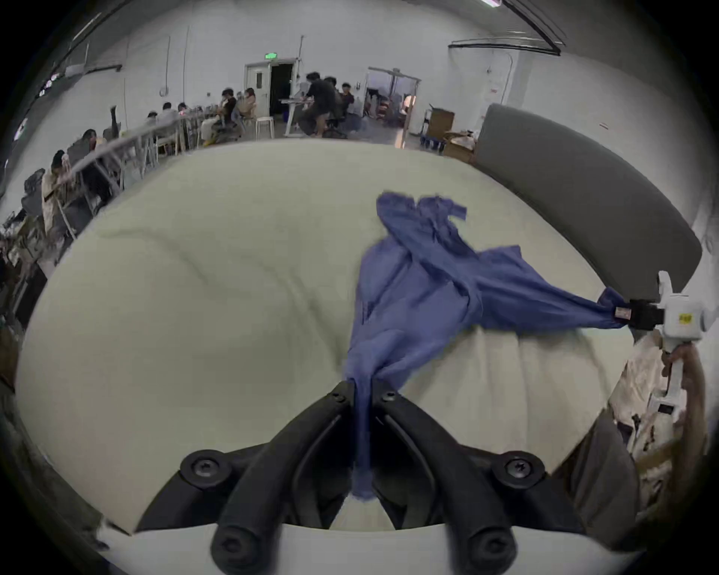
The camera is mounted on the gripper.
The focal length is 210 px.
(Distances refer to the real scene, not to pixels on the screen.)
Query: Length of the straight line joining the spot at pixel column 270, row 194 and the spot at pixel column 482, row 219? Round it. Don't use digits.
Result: Fifty-seven centimetres
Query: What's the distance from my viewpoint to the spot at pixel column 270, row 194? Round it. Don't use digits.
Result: Forty-four centimetres
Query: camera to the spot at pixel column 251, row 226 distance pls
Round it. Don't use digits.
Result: Thirty-four centimetres
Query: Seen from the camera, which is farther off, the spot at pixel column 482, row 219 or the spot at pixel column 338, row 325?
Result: The spot at pixel column 482, row 219
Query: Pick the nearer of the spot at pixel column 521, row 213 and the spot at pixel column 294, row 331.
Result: The spot at pixel column 294, row 331
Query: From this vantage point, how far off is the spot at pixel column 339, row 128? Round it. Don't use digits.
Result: Three hundred seventy-five centimetres
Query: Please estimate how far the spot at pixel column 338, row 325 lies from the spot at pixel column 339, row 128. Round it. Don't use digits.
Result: Four hundred ninety-six centimetres
